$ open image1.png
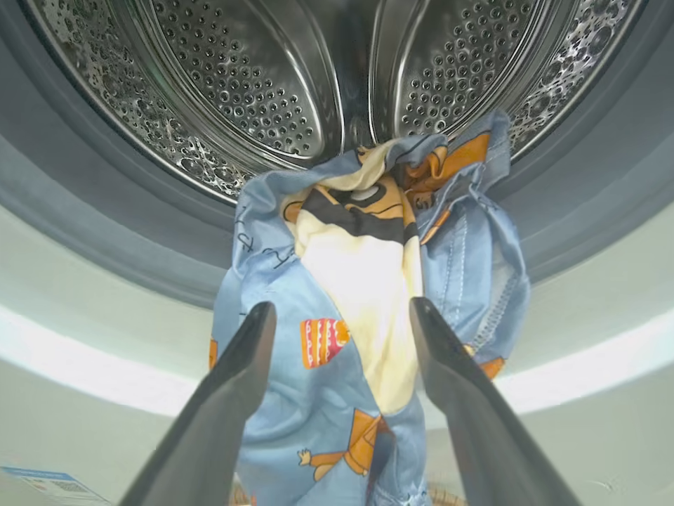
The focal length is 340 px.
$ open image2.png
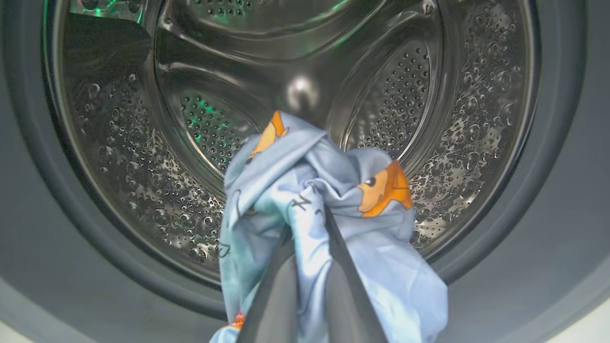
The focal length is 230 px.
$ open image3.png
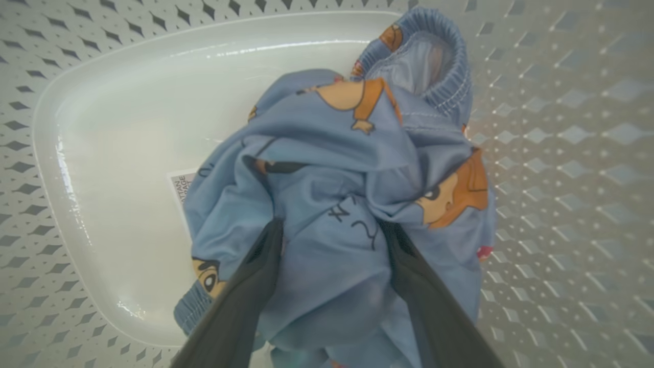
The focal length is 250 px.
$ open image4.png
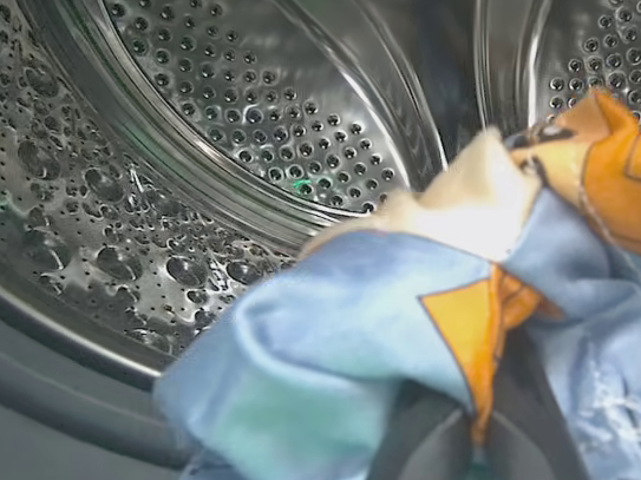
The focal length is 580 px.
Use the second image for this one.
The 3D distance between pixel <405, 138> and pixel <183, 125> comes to 16.1 in.
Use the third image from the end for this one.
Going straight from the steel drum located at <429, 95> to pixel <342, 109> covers 5.8 in.
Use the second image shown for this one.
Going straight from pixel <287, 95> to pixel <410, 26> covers 8.6 in.
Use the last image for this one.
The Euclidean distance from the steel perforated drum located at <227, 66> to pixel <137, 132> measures 3.1 in.
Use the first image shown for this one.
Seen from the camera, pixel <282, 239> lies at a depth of 6.8 in.
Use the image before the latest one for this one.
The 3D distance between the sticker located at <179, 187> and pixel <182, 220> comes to 0.7 in.
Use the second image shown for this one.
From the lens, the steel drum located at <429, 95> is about 15.5 in away.
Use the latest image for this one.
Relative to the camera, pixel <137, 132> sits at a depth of 18.0 in.
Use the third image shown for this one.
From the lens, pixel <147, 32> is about 4.0 in away.
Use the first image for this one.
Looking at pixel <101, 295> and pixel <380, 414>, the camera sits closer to pixel <380, 414>.
